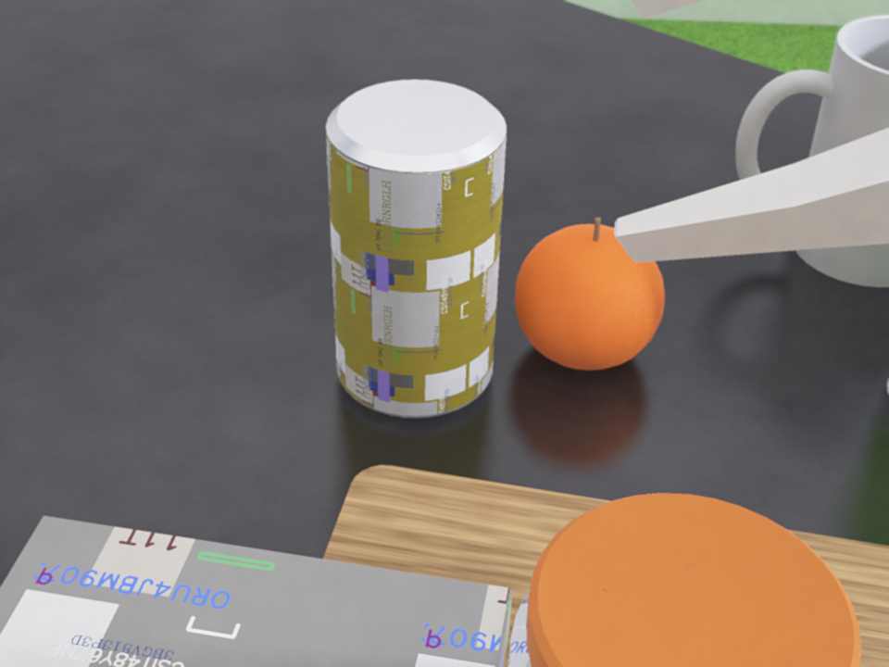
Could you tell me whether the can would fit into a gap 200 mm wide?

yes

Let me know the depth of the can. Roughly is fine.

about 438 mm

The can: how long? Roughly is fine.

about 133 mm

